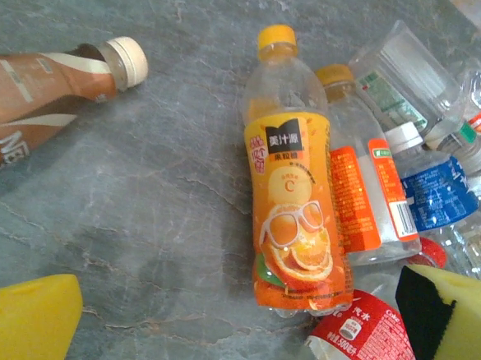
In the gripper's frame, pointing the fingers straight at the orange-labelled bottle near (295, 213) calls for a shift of 3.5 centimeters to the right and 4.2 centimeters down.
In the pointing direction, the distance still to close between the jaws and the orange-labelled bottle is 9.7 centimeters.
